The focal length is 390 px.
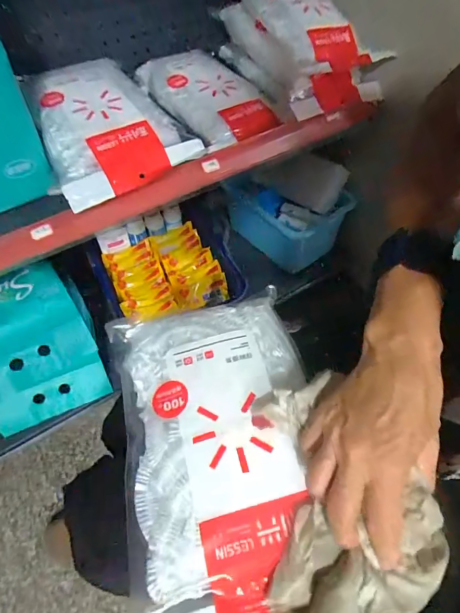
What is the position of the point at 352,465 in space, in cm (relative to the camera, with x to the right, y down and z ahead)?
(8.2, 10.7, 25.7)

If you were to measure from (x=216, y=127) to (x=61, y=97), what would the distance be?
21.4 cm

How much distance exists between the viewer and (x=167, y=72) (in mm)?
603

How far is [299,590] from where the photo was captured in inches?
10.14

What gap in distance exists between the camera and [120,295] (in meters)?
0.787

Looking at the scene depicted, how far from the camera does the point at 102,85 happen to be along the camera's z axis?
53.2 centimetres

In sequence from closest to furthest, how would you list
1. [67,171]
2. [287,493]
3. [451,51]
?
[287,493] < [67,171] < [451,51]

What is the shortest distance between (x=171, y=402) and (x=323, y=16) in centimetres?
58.8

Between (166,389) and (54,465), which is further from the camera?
(54,465)

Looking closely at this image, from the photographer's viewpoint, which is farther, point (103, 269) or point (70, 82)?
point (103, 269)

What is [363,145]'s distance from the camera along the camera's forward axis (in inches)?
28.07

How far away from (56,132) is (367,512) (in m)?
0.534

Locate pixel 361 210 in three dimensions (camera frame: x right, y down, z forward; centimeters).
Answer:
(26.7, -19.5, 78.3)

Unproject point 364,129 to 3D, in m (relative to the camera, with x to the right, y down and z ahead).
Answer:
(0.239, -0.314, 0.684)

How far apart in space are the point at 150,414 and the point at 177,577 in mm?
124

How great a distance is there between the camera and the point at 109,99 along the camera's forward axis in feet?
1.692

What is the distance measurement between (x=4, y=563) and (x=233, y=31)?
0.997 meters

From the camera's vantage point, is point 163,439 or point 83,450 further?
point 83,450

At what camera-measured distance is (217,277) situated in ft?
2.610

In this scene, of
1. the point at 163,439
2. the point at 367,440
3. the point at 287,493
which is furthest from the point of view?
the point at 163,439

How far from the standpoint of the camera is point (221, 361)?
0.358 meters

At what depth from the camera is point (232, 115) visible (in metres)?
0.591

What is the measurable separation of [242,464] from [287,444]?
0.133 feet
